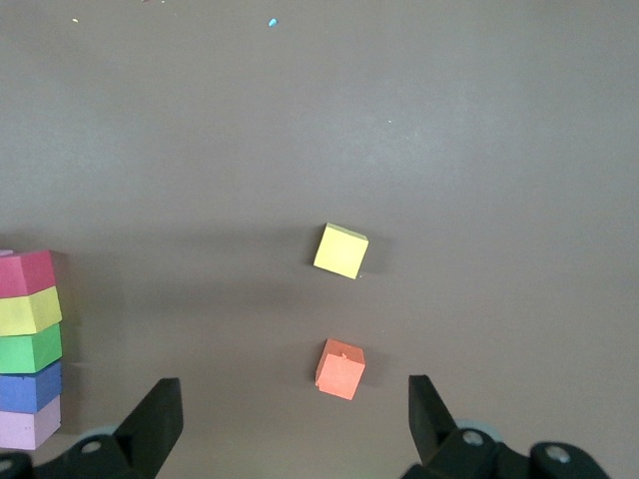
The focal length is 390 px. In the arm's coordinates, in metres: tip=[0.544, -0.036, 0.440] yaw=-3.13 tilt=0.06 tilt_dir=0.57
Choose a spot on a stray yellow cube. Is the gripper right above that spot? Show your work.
Stray yellow cube: at (342, 246)
Where the gripper would land: (325, 243)
Gap right in the image: about 0.025 m
Gap up in the image: about -0.005 m
Image right, in the arm's axes = (cos(yaw), sin(yaw)) = (cos(-3.13), sin(-3.13)) = (-1.000, -0.012)
Image up, in the arm's axes = (-sin(yaw), cos(yaw)) = (0.012, -1.000)
Move = gap right * image right + gap up * image up = 0.025 * (-1.000, -0.012) + (-0.005) * (0.012, -1.000) = (-0.025, 0.005) m
Target = tip + move = (0.544, -0.036) + (-0.025, 0.005) = (0.519, -0.031) m
Length of the move = sqrt((-0.025)^2 + 0.005^2) = 0.025 m
Lined up (within 0.02 m)? 0.025 >= 0.02, so no
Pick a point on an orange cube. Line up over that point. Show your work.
Orange cube: at (340, 368)
Where the gripper would land: (325, 243)
Gap right in the image: about 0.021 m
Gap up in the image: about -0.188 m
Image right, in the arm's axes = (cos(yaw), sin(yaw)) = (cos(-3.13), sin(-3.13)) = (-1.000, -0.012)
Image up, in the arm's axes = (-sin(yaw), cos(yaw)) = (0.012, -1.000)
Move = gap right * image right + gap up * image up = 0.021 * (-1.000, -0.012) + (-0.188) * (0.012, -1.000) = (-0.023, 0.188) m
Target = tip + move = (0.544, -0.036) + (-0.023, 0.188) = (0.521, 0.152) m
Length of the move = sqrt((-0.023)^2 + 0.188^2) = 0.189 m
Lined up already (within 0.02 m)? 0.189 >= 0.02, so no
